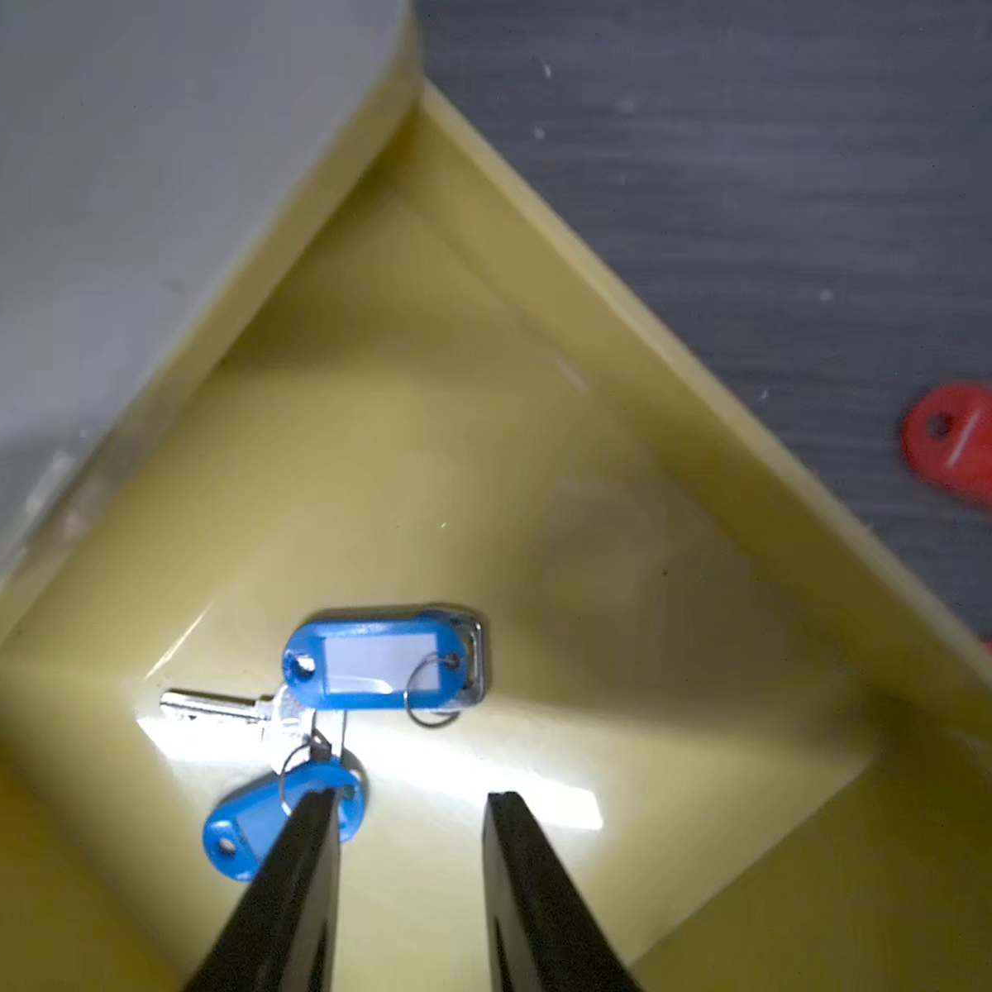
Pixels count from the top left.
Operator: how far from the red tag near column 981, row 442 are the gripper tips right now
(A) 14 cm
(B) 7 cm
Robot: (A) 14 cm
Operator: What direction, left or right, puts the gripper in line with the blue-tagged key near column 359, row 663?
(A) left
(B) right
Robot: (A) left
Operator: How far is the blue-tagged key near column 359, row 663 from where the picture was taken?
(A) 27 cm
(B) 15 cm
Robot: (B) 15 cm
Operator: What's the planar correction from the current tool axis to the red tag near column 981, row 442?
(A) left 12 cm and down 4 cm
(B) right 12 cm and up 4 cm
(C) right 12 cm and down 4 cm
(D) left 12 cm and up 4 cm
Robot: (B) right 12 cm and up 4 cm
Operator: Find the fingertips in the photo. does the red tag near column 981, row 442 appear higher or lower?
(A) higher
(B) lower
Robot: (A) higher
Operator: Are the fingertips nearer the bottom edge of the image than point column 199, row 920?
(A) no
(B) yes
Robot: (A) no
